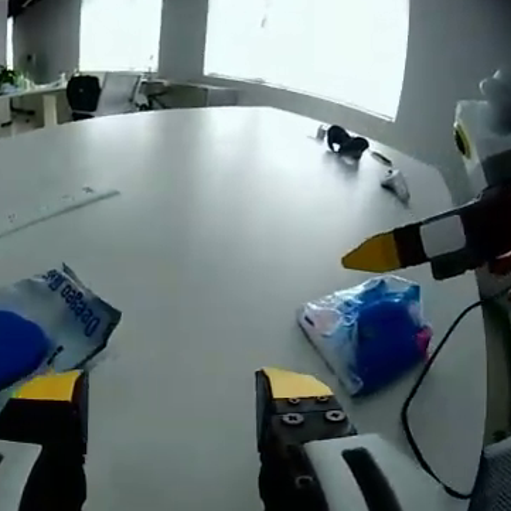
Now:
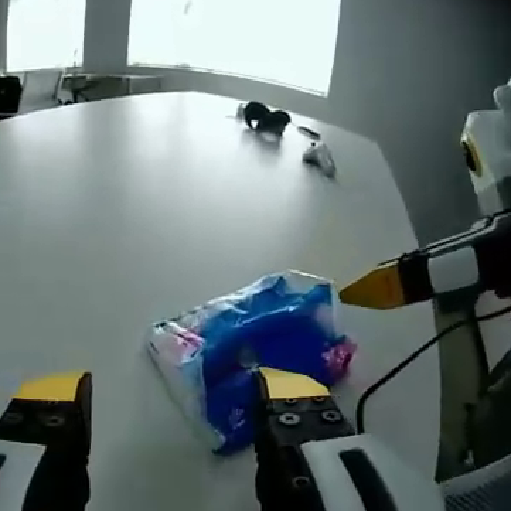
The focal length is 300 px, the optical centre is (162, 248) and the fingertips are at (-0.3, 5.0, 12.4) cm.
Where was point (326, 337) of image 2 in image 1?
[414, 325]
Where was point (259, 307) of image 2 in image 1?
[369, 300]
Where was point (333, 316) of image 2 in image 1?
[420, 310]
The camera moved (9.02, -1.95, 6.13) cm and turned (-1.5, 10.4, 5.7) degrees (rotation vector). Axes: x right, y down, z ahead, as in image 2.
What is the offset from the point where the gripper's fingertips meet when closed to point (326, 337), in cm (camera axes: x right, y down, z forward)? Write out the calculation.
Same point in image 1: (414, 325)
Lens distortion: too large to triangulate
Depth by eye ~ 18.7 cm
Right of the camera ~ 11.8 cm
Down from the camera ~ 6.5 cm
Offset = (right, down, depth) - fingertips = (11.8, 6.5, 18.7) - (-0.3, 5.0, 12.4) = (12.1, 1.5, 6.3) cm
If I closed now, would that point be between the fingertips? no
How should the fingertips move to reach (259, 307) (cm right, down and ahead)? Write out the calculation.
Same point in image 1: (369, 300)
Lens distortion: too large to triangulate
Depth by eye ~ 20.5 cm
Right of the camera ~ 7.0 cm
Down from the camera ~ 4.3 cm
Offset = (right, down, depth) - fingertips = (7.0, 4.3, 20.5) - (-0.3, 5.0, 12.4) = (7.3, -0.7, 8.1) cm
If I closed now, would that point be between the fingertips? no
